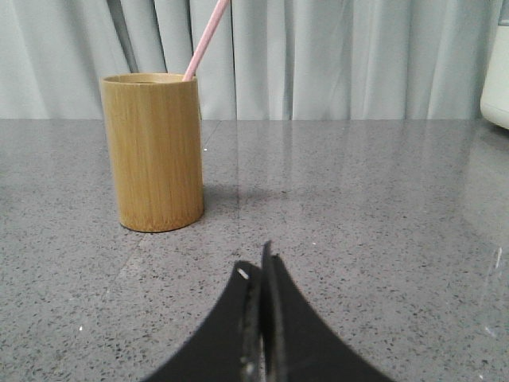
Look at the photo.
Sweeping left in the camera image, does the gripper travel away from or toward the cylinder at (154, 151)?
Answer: Toward
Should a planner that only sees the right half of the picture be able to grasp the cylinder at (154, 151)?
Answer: No
